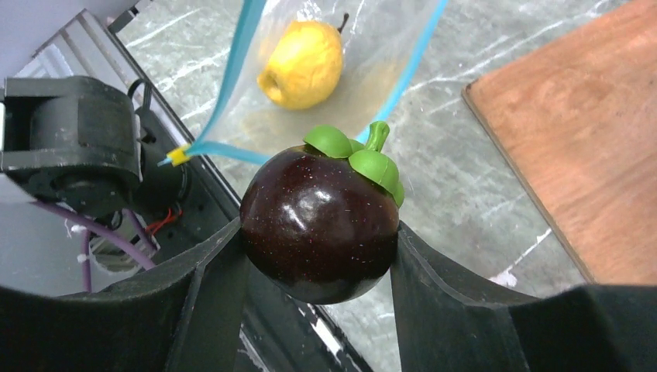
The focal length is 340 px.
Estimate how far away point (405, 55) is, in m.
0.334
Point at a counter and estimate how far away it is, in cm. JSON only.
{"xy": [465, 177], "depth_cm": 29.2}
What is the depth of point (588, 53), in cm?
28.4
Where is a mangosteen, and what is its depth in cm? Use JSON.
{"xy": [321, 225], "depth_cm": 11.2}
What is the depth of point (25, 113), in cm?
21.4
